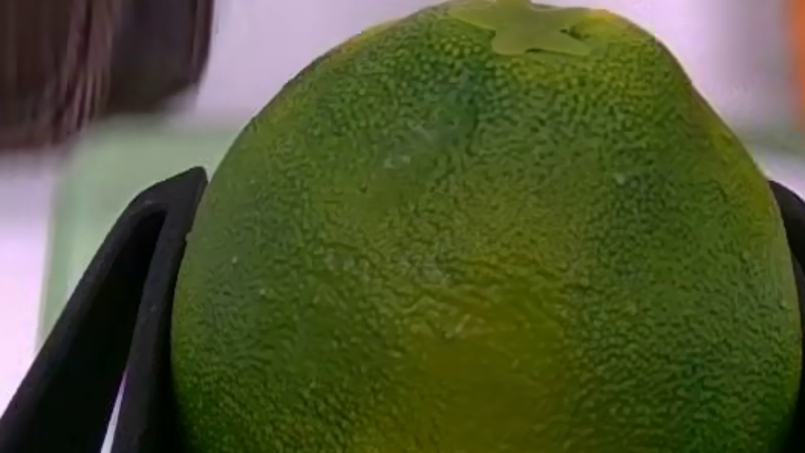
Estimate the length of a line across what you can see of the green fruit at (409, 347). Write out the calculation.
Physical size ≈ 5.9 cm
Edges: (177, 286), (781, 446)
Size in pixels = sqrt((781 - 177)^2 + (446 - 286)^2) = 625 px
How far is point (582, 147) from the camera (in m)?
0.084
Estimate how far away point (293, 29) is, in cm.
40.4
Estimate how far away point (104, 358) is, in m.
0.101
